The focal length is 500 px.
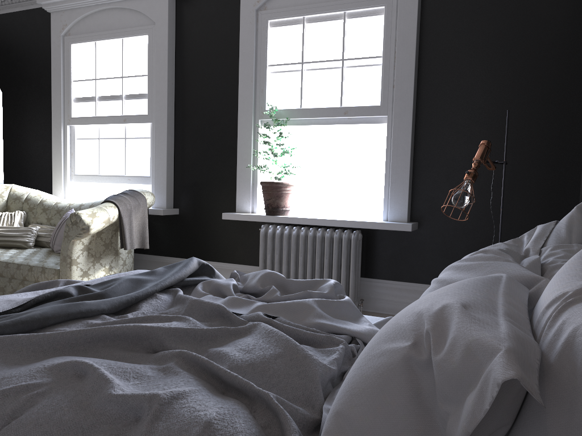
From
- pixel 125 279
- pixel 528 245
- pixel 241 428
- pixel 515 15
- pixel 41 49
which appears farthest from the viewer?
pixel 41 49

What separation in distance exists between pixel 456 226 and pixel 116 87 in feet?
13.9

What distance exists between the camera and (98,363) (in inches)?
56.9

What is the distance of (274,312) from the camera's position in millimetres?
1938

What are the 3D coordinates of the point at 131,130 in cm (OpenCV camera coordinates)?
(-194, -118, 610)

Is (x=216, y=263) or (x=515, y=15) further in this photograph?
(x=216, y=263)

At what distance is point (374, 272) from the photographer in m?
4.98

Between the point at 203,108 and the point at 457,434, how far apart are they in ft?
17.3

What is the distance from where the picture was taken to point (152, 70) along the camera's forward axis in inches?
229

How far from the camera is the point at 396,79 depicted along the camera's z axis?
15.2ft

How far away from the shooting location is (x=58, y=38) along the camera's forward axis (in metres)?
6.35

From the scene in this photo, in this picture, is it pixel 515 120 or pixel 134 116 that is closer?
pixel 515 120

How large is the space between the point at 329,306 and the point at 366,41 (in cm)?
352

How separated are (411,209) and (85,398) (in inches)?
155

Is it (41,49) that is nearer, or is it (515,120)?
(515,120)

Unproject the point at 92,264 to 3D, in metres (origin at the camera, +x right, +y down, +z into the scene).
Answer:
(-1.81, 0.34, 4.59)

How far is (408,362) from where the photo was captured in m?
1.02

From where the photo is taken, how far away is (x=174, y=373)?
4.68 feet

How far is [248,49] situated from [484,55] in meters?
2.32

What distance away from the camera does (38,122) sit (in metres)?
6.79

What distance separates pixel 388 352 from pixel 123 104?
5722 millimetres

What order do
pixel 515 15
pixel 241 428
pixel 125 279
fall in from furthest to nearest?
1. pixel 515 15
2. pixel 125 279
3. pixel 241 428

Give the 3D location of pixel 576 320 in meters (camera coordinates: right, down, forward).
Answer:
(0.52, 0.17, 0.91)
